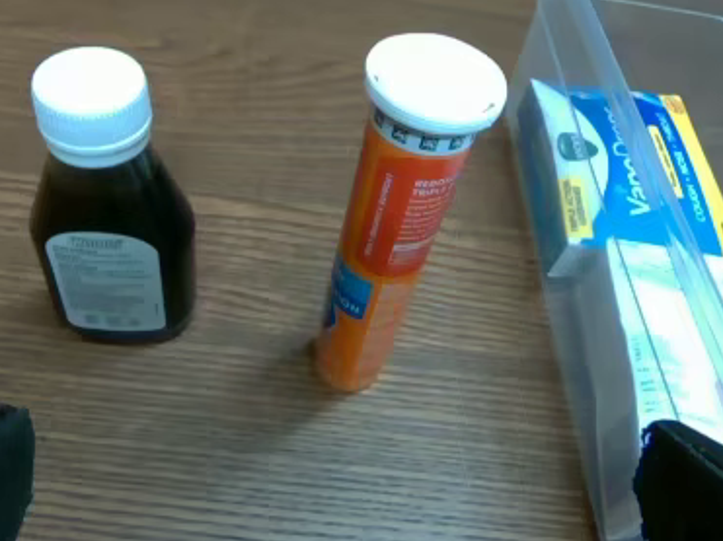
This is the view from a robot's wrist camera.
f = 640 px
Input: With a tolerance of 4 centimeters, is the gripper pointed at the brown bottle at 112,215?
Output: no
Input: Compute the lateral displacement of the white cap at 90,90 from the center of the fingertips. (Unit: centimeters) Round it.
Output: 6 centimeters left
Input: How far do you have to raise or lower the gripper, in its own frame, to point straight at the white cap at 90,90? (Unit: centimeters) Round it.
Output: 3 centimeters up
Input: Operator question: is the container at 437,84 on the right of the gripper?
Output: yes
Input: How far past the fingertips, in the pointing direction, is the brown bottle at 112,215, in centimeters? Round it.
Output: 10 centimeters
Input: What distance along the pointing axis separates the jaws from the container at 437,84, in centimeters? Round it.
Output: 7 centimeters
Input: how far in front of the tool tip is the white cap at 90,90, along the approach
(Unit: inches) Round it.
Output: 4 inches
